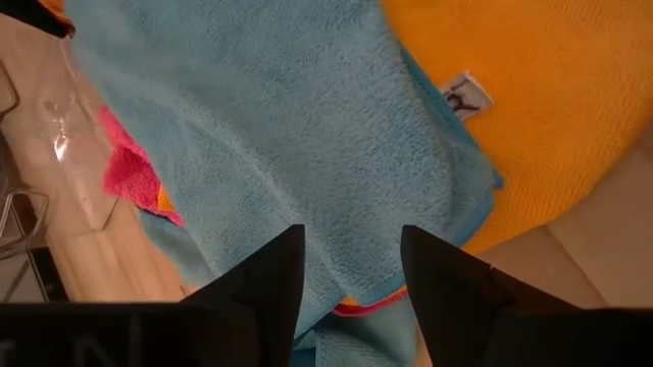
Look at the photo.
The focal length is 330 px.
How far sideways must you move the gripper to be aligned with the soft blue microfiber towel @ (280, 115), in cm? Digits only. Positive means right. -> -3.5
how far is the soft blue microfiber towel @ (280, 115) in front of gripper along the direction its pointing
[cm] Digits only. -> 7.0
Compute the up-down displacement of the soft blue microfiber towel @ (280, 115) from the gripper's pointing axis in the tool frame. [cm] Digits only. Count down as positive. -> -3.3
